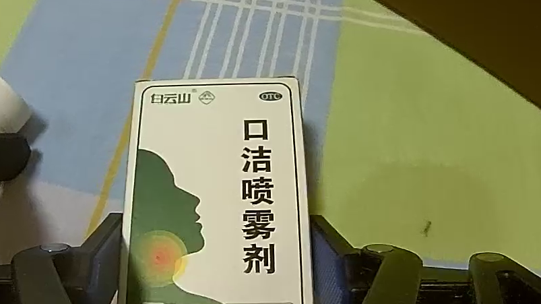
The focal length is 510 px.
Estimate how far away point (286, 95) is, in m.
0.148
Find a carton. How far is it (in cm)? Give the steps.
Position in the image: (217, 218)
Endpoints: (123, 225), (309, 220)
Span in pixels = sqrt((309 - 123)**2 + (225 - 220)**2) = 186 px
Real span ~ 4.9 cm
Distance from the camera = focal length * real span / span in pixels = 510 * 4.9 / 186 = 13.4 cm
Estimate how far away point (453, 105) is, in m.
0.192
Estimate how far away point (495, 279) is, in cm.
7.5
